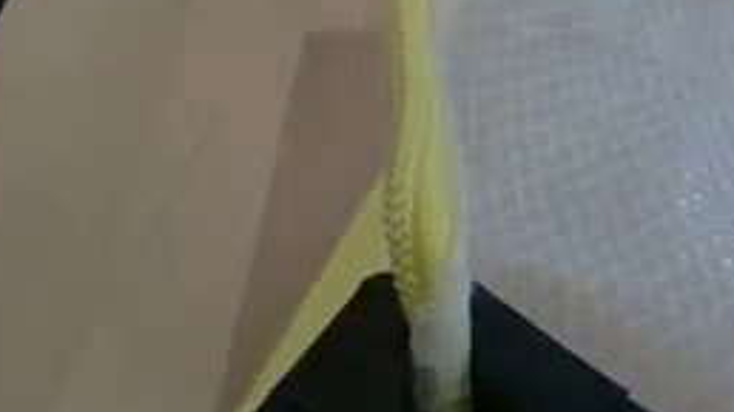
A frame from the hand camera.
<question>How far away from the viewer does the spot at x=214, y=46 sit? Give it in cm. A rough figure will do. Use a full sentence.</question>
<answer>The spot at x=214, y=46 appears at a camera distance of 29 cm.</answer>
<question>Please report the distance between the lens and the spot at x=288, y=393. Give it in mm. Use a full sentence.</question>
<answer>The distance between the lens and the spot at x=288, y=393 is 76 mm.</answer>
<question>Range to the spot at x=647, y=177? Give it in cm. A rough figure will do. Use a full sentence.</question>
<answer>The distance from the camera to the spot at x=647, y=177 is 21 cm.</answer>
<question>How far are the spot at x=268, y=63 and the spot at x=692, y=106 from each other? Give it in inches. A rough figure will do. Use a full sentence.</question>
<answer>Between the spot at x=268, y=63 and the spot at x=692, y=106, the distance is 5 in.</answer>
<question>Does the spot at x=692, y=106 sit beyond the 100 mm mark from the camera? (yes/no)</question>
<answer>yes</answer>
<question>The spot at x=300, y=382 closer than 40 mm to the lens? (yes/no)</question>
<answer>no</answer>
